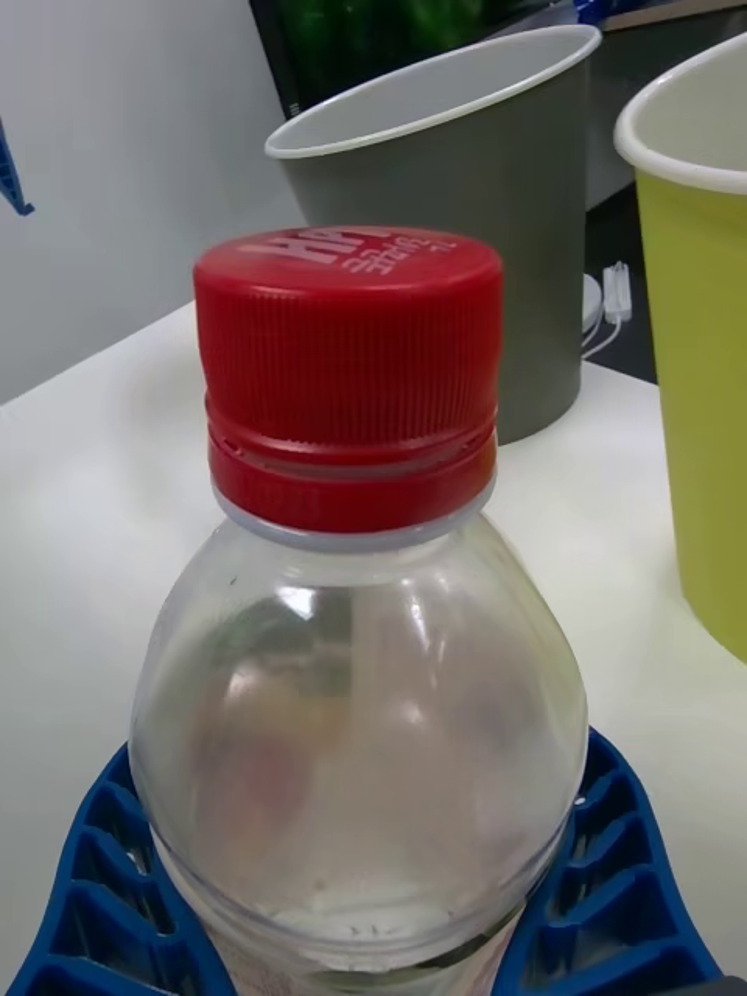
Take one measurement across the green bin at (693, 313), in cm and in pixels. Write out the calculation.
Actual size ≈ 23.4 cm
Edge pixels: (680, 64), (680, 582)
Size in the image = 582 − 64 = 518 px
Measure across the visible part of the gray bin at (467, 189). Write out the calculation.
Actual size ≈ 23.8 cm
Edge pixels: (415, 64), (580, 335)
Size in the image = √((580 − 415)² + (335 − 64)²) = 317 px
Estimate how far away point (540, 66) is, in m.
0.409
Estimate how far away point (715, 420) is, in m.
0.213
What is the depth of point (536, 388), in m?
0.434
